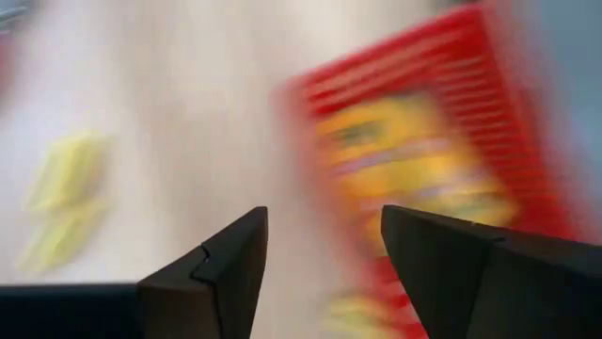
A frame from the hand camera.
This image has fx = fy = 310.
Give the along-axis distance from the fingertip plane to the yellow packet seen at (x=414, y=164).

about 8.2 cm

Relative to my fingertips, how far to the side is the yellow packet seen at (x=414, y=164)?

right: 5.9 cm

